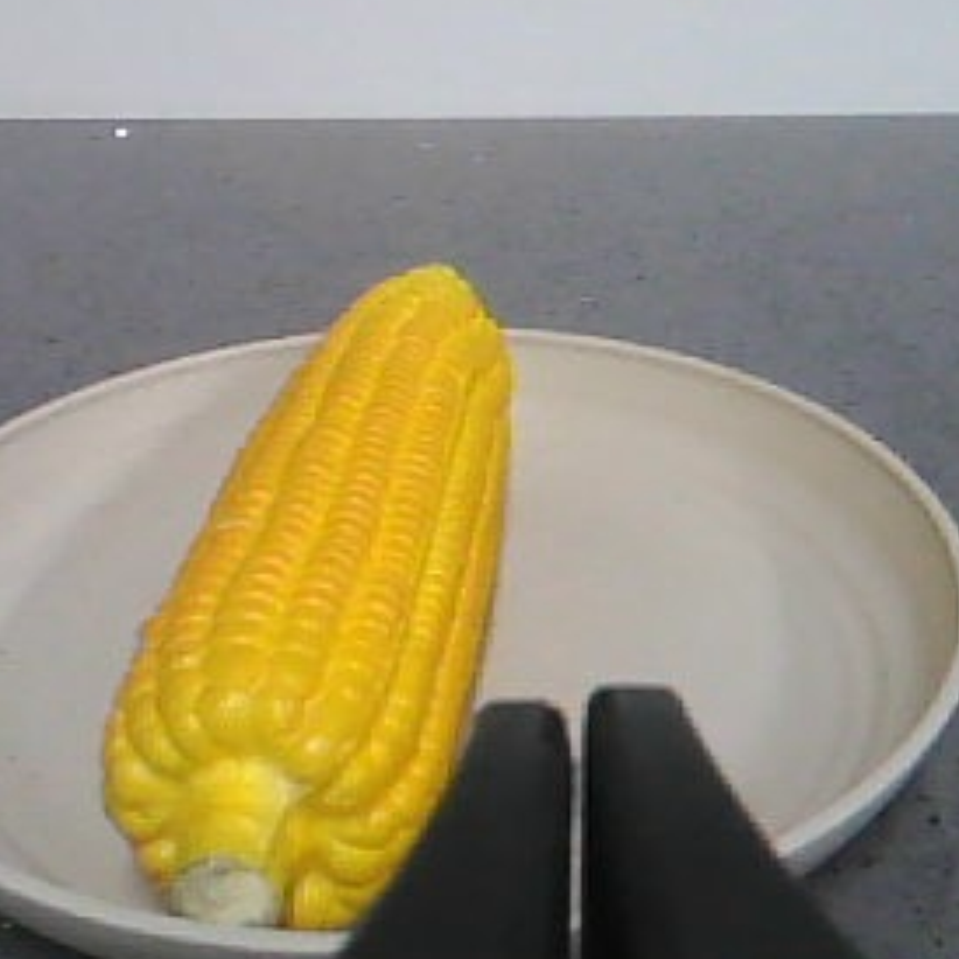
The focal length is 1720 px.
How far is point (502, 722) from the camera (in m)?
0.112
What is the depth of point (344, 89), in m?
0.640
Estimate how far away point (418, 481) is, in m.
0.286
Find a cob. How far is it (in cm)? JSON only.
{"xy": [302, 677], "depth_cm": 23.4}
